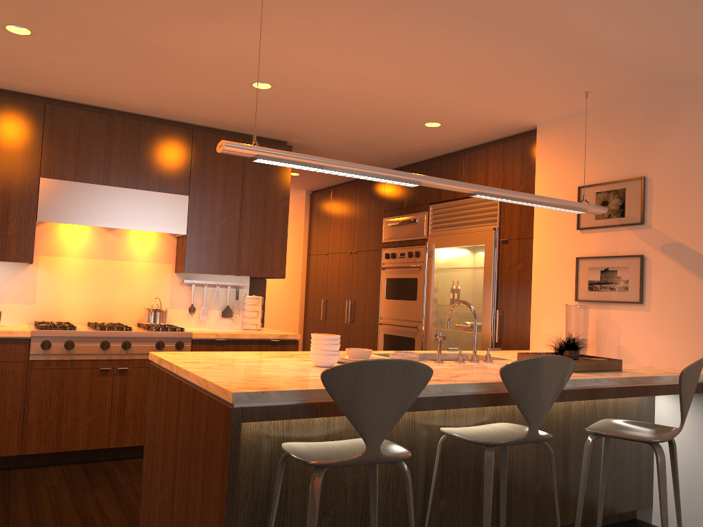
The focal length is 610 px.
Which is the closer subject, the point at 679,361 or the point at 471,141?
the point at 679,361

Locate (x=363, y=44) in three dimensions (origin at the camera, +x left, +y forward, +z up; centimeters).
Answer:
(-6, 326, 117)

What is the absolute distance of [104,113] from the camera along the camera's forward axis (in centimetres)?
462

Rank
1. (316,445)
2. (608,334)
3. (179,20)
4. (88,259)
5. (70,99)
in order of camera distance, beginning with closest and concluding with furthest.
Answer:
(316,445) → (179,20) → (608,334) → (70,99) → (88,259)

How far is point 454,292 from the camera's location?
5310 millimetres

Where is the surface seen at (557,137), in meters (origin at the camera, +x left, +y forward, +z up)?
(-1.48, 4.38, 0.91)

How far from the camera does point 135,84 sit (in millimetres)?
4065

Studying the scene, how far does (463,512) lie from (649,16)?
2.45 m

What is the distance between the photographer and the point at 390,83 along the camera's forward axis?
150 inches

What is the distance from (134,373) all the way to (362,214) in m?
3.21

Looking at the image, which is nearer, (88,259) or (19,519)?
(19,519)

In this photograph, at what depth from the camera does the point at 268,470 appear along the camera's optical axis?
93.3 inches

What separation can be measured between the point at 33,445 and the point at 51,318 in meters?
1.04

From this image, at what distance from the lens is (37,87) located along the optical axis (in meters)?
4.24

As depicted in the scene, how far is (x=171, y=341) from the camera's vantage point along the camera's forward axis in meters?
4.48

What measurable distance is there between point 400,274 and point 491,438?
347 centimetres

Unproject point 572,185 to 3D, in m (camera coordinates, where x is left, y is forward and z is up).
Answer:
(-1.53, 4.23, 0.54)

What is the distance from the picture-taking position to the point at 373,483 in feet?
8.13

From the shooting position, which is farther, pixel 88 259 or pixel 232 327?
pixel 232 327

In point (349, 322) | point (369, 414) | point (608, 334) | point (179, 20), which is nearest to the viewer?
point (369, 414)

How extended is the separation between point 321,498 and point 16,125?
11.5 ft

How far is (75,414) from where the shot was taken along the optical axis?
4.16 meters

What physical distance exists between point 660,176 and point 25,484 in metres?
4.30
